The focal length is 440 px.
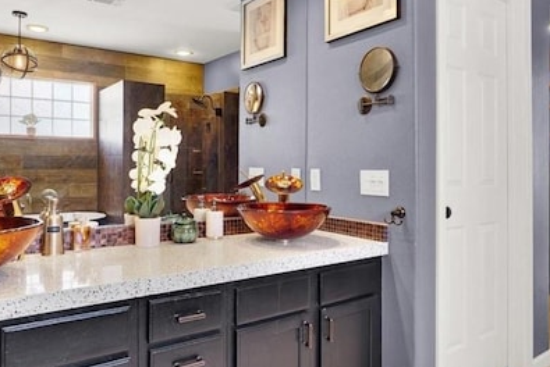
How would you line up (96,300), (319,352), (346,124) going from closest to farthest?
(96,300) → (319,352) → (346,124)

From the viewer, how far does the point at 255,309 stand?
1724 millimetres

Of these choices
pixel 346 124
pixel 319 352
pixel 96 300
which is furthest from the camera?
pixel 346 124

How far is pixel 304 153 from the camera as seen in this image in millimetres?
2545

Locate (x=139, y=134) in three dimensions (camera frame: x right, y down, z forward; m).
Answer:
(-0.63, -0.23, 2.03)

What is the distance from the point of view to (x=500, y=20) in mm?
2589

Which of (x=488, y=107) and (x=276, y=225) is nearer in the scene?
(x=276, y=225)

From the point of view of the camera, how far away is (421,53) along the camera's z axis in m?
2.00

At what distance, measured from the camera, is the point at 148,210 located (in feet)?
6.39

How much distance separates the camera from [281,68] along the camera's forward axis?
104 inches

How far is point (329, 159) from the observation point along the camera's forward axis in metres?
2.40

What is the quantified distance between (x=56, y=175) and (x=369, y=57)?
1540 millimetres

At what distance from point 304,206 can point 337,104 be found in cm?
57

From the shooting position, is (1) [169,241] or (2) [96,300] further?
(1) [169,241]

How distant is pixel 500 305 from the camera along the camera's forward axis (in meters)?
2.67

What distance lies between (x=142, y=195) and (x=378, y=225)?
1123 mm

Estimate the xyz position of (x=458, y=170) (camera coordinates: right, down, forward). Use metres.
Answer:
(0.97, -0.07, 2.37)

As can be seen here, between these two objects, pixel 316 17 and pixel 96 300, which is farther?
pixel 316 17

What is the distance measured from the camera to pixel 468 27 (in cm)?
240

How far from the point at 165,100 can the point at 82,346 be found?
1216 mm

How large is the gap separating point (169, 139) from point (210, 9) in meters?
1.10

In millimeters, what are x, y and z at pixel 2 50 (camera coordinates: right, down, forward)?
(-1247, -608, 1938)

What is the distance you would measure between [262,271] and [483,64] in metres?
1.78
